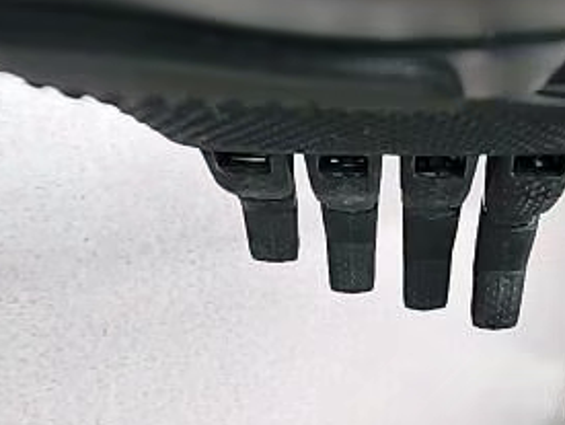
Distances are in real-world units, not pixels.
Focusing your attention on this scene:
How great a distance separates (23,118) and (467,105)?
21.34 inches

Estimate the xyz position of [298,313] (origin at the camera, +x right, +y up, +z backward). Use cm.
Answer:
(2.2, -12.8, -80.5)

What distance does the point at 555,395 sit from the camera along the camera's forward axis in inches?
60.83

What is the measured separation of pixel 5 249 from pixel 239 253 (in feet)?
0.819

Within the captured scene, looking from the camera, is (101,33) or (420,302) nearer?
(101,33)

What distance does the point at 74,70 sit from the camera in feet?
0.219

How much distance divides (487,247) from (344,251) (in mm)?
38

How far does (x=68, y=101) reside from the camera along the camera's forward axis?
586 millimetres

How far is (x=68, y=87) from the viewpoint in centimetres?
7.1

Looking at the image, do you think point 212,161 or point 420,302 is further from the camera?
point 420,302

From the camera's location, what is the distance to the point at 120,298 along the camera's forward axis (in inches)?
24.45

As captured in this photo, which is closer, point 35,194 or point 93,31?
point 93,31

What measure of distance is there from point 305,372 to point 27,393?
1.198ft

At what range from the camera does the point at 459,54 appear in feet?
0.184

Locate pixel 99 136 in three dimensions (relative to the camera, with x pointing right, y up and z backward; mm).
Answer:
(-156, 62, -607)

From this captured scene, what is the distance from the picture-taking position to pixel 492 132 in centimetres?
7.7

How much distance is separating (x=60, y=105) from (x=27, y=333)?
191 millimetres

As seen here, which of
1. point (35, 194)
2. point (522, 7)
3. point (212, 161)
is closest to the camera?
point (522, 7)

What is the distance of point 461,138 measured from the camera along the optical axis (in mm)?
80

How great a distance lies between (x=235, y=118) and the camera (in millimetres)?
78

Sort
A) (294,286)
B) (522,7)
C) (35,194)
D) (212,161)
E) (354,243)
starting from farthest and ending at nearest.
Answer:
(294,286) > (35,194) > (354,243) > (212,161) > (522,7)

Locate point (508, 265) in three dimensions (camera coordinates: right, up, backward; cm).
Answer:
(5.4, -1.2, -14.5)

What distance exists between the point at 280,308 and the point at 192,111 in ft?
2.356
